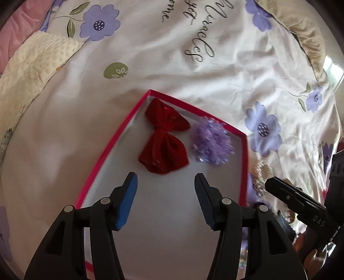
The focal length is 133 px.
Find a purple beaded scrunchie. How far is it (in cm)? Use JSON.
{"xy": [213, 142], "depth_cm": 19.7}
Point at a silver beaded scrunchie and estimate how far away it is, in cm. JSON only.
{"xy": [261, 172], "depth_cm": 23.3}
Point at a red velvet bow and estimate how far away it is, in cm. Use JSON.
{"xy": [164, 140], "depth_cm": 19.2}
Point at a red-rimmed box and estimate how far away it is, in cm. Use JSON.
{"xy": [107, 151], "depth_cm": 15.9}
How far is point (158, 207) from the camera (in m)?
0.160
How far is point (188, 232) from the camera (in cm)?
14.9
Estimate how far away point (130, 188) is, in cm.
9.5
